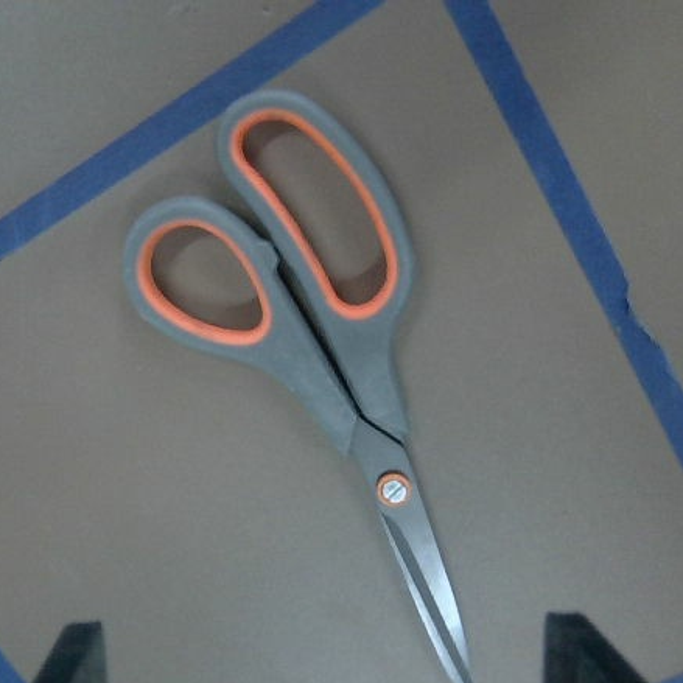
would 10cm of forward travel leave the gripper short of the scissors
no
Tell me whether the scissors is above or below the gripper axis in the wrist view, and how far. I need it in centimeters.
up 5
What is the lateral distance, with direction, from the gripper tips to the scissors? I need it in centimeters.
right 1
